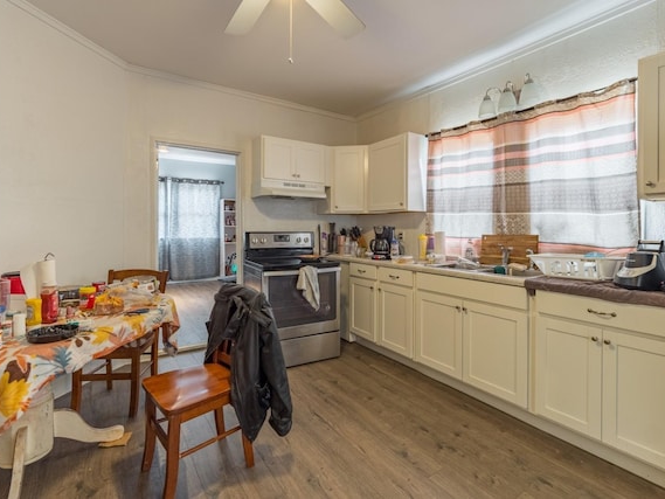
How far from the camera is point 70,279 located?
255cm

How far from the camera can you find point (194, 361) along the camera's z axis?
10.4 ft

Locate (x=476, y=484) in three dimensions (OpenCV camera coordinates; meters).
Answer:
(0.69, 1.13, 1.64)

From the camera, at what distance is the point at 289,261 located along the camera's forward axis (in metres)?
3.58

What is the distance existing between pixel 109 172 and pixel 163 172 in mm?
4645

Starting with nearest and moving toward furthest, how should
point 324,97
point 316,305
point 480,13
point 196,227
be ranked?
point 480,13 → point 316,305 → point 324,97 → point 196,227

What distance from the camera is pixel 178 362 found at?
3143 mm

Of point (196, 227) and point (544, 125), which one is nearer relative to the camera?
point (544, 125)

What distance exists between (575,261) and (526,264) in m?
0.49

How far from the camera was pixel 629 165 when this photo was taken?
206 cm

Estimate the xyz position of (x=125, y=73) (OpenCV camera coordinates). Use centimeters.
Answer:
(-179, -153, 300)

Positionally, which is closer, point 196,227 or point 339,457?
point 339,457

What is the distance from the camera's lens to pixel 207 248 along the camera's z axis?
24.7ft

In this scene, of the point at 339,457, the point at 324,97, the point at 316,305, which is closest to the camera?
the point at 339,457

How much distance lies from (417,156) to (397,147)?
210mm

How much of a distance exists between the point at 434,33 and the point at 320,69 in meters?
1.03

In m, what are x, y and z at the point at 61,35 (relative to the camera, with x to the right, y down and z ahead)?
(-1.90, -1.50, 2.44)

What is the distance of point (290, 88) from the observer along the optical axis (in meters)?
3.49

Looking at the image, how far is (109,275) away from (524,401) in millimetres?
3028

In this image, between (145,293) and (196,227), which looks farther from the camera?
(196,227)

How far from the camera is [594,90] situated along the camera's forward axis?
7.35 ft

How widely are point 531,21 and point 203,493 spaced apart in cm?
337

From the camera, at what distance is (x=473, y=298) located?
7.75 feet
